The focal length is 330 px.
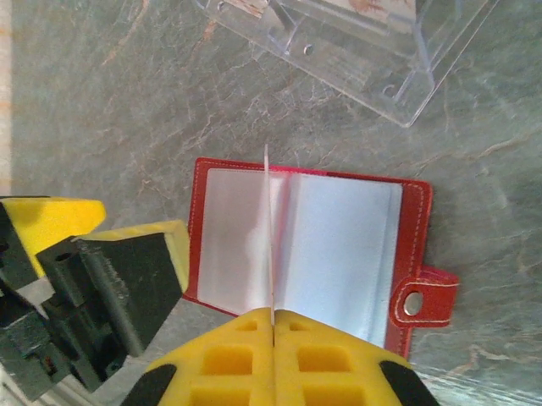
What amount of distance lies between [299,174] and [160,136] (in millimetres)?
167

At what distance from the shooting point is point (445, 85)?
0.518 ft

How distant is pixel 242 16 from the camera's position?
0.795ft

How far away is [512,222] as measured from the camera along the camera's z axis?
141 millimetres

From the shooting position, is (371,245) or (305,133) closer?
(371,245)

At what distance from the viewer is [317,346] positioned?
71 mm

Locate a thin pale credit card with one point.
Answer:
(269, 228)

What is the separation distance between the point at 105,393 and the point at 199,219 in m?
0.266

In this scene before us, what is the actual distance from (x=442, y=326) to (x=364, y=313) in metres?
0.039

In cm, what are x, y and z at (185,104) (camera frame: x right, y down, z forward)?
(-7.5, -8.2, 28.1)

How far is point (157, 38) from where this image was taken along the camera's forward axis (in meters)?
0.310

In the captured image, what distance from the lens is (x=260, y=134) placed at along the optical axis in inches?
9.03

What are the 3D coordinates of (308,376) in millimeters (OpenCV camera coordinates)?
(6, 32, 60)

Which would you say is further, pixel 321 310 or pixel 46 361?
pixel 321 310

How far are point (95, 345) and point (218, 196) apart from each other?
4.59 inches

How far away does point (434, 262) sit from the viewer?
0.522ft

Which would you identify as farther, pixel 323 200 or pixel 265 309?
pixel 323 200

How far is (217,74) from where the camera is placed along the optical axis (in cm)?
25.8
